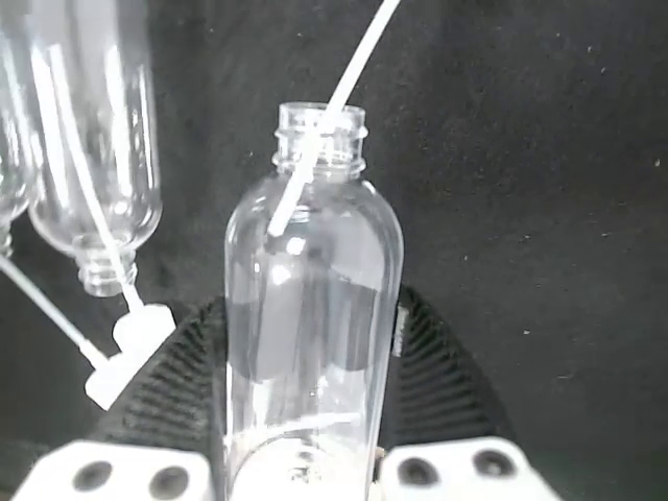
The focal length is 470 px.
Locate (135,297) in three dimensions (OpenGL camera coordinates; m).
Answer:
(-0.082, -0.022, -0.202)

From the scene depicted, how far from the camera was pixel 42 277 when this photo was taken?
0.202 m

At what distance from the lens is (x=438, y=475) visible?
7.6cm

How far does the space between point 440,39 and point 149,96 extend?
0.328 ft

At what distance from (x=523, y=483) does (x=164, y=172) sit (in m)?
0.154

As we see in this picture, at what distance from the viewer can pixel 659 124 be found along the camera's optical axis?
16.2 cm

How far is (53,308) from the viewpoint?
208 millimetres

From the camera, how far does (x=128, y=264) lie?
0.174 m

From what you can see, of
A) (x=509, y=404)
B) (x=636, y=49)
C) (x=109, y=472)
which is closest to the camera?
(x=109, y=472)

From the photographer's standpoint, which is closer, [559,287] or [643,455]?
[559,287]

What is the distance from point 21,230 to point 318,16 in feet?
0.473

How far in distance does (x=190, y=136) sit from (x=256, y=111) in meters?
0.026

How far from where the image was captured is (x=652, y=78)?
156mm

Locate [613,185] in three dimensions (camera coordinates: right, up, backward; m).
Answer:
(0.102, 0.022, -0.171)

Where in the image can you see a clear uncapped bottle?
[310, 271]

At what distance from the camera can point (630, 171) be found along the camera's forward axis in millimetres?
169

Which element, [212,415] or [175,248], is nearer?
[212,415]

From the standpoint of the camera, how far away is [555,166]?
17.0cm
